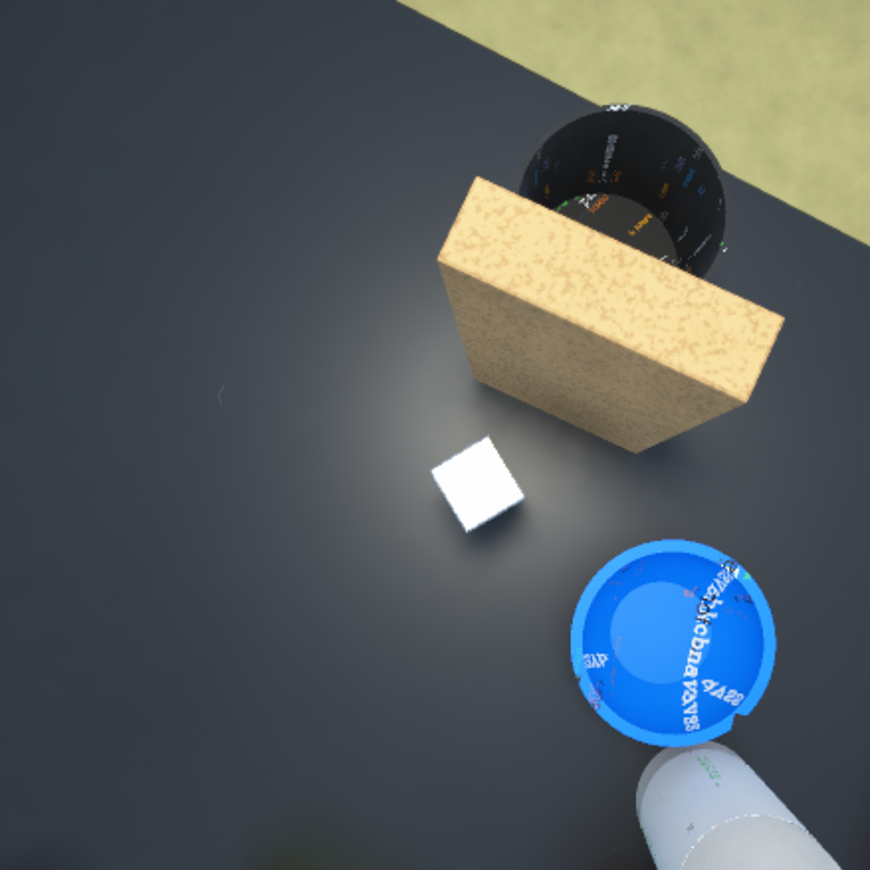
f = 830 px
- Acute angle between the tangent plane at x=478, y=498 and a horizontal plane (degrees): 0°
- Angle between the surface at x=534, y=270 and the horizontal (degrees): 0°
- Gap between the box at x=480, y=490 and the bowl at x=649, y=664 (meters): 0.040 meters
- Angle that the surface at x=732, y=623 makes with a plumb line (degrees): 35°
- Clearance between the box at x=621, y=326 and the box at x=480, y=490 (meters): 0.025 meters
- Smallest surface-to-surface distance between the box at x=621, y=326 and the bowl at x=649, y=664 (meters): 0.037 meters
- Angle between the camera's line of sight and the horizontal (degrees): 82°
